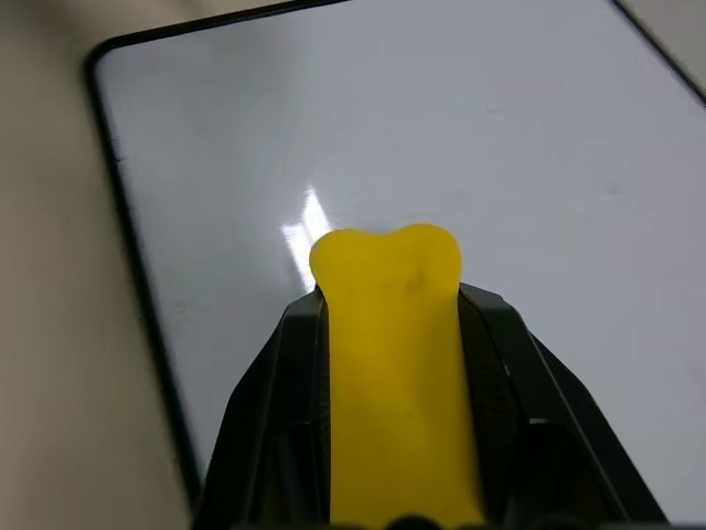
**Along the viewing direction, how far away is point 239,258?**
Roughly 11.9 centimeters

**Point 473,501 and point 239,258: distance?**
Roughly 8.0 centimeters

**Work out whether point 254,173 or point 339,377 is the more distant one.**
Point 254,173

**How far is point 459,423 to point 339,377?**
Roughly 2.4 centimeters

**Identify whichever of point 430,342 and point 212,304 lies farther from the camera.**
Point 212,304

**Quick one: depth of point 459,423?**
Roughly 8.0 centimeters

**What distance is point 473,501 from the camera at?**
Roughly 7.4 centimeters

